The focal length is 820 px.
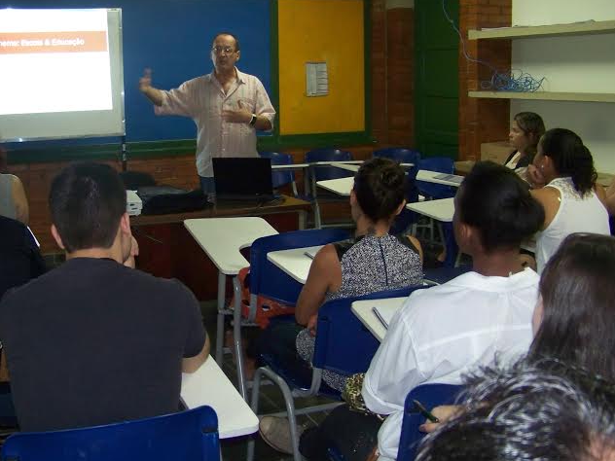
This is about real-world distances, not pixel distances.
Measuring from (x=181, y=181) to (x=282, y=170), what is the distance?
43.9 inches

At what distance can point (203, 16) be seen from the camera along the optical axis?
7173 mm

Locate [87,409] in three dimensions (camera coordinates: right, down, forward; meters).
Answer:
(-0.46, 0.38, 1.69)

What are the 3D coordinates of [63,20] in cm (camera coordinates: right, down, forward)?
(-198, -170, 656)

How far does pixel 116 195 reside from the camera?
1.89 m

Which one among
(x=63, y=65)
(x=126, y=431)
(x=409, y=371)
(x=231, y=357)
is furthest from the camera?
(x=63, y=65)

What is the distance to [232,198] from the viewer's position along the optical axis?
4949 millimetres

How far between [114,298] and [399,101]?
6697mm

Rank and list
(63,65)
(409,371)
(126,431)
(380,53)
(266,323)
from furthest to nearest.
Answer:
(380,53) → (63,65) → (266,323) → (409,371) → (126,431)

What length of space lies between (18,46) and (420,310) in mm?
5480

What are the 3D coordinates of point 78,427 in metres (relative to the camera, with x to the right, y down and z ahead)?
(-0.47, 0.41, 1.68)

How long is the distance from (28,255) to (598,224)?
2.40m

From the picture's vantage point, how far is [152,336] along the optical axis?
173 centimetres

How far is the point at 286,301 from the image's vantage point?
3282mm

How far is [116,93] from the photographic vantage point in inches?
269

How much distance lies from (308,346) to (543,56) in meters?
4.64

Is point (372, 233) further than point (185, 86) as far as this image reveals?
No

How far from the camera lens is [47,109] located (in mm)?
6626

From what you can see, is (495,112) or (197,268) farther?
(495,112)

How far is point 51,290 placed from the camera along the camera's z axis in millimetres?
1687

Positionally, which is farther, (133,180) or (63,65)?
(63,65)

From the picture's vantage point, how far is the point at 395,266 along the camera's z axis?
2710mm

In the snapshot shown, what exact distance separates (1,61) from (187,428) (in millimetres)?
5567
